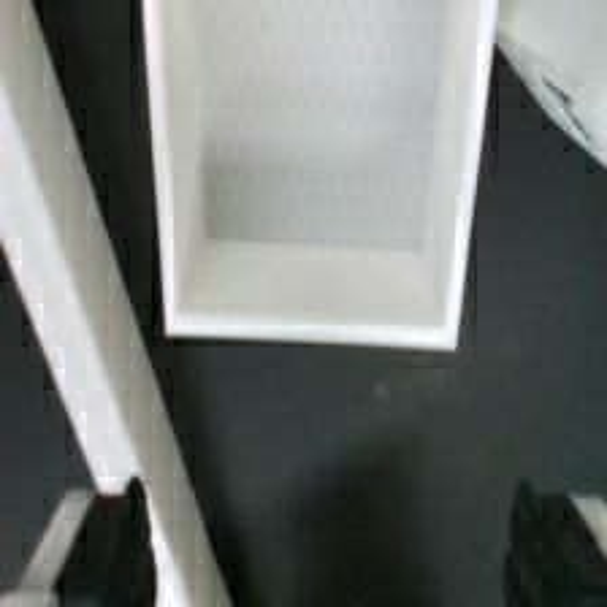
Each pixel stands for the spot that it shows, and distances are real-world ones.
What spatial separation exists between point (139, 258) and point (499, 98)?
0.519ft

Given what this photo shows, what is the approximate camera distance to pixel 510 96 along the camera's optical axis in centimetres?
17.4

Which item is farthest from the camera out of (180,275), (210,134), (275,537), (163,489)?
(275,537)

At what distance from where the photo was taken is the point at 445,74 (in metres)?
0.17

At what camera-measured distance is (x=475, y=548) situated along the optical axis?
23.3 centimetres

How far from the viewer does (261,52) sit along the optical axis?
17.0 centimetres

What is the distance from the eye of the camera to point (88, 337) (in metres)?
0.17

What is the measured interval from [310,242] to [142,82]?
0.08 m

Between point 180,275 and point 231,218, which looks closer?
point 180,275

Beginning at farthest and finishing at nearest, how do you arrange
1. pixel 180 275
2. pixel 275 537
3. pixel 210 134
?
pixel 275 537 → pixel 210 134 → pixel 180 275

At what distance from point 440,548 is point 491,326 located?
0.08 metres

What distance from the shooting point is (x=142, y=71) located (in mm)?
172

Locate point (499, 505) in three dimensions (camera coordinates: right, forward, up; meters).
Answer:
(0.101, 0.225, -0.061)

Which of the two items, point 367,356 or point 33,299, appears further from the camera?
point 367,356

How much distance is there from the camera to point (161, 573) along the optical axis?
0.20 meters

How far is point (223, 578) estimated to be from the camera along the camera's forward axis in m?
0.24

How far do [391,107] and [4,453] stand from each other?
21.4 cm

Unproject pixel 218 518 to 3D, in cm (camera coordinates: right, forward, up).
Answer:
(-4.8, 22.9, -6.6)

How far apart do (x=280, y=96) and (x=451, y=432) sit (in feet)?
0.41

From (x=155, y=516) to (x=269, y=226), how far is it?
8.9 centimetres

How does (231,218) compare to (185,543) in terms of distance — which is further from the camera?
(185,543)

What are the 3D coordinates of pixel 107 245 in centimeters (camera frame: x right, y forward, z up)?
(-8.8, 18.9, 1.3)

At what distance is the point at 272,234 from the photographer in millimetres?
188
